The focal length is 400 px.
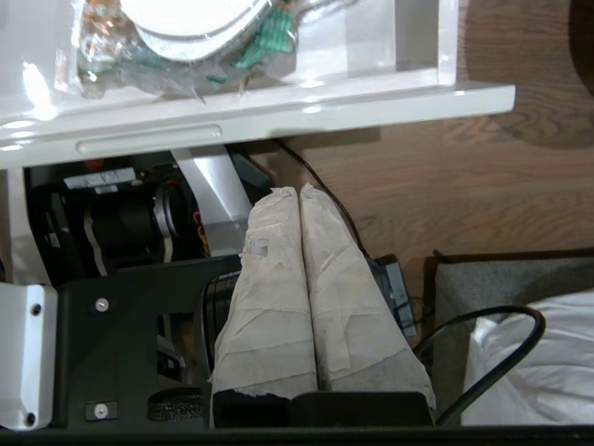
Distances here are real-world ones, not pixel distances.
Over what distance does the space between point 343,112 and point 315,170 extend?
2.033ft

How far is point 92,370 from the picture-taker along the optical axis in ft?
1.074

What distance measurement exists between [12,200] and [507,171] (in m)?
1.014

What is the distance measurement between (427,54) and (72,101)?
1.368ft

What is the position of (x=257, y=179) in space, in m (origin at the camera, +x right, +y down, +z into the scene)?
(-0.079, -0.085, 0.775)

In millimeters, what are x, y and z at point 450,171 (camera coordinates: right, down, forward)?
(342, -114, 928)

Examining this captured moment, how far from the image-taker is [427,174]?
93.1 cm

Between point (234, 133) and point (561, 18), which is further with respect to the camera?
point (561, 18)

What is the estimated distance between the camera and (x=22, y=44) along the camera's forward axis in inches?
17.92

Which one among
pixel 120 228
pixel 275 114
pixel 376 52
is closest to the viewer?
pixel 275 114

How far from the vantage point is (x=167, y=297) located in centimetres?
34.5

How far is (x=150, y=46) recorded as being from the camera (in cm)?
34.9

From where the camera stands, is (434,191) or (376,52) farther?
(434,191)

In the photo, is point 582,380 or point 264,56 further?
point 582,380

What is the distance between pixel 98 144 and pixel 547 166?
0.940 m

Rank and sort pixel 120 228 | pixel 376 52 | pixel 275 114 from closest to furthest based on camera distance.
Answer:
1. pixel 275 114
2. pixel 376 52
3. pixel 120 228

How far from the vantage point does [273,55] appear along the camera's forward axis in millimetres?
386

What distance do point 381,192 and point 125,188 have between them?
559 millimetres

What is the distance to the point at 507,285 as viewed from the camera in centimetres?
76.7

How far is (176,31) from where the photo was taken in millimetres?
330

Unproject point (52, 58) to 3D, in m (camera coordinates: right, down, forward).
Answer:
(-0.300, -0.202, 0.463)

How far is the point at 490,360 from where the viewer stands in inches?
25.09

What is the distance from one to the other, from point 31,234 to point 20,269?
0.257 feet
